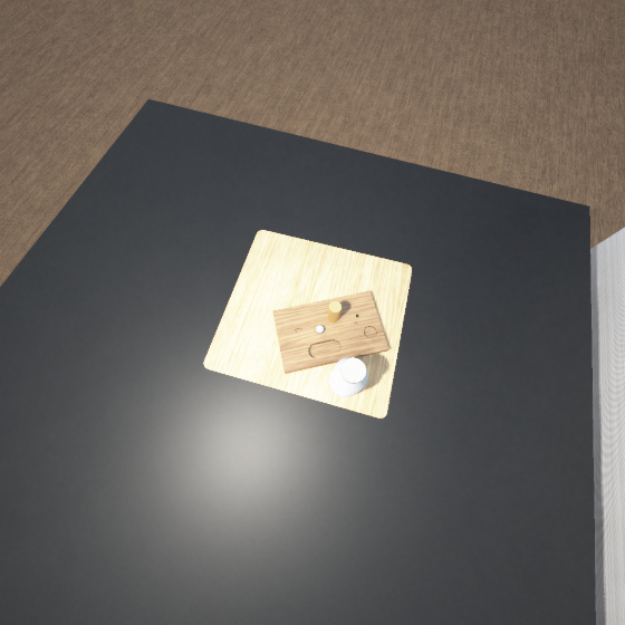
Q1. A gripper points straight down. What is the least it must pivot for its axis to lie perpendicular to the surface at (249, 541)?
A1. around 0°

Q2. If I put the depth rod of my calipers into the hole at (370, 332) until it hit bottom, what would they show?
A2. around 5 millimetres

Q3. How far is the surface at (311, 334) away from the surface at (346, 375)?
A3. around 125 millimetres

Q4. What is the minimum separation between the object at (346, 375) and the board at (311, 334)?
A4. around 9 millimetres

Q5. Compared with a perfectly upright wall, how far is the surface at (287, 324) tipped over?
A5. around 90°

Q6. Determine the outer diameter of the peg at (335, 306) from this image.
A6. around 18 millimetres

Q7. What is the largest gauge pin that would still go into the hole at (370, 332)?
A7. around 21 millimetres

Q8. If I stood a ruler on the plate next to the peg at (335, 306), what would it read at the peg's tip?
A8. around 45 millimetres

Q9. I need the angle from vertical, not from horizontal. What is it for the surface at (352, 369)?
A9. around 90°

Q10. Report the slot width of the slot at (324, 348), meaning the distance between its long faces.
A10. around 24 millimetres

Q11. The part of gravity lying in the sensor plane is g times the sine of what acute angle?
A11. around 21°

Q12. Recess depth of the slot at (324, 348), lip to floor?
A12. around 8 millimetres

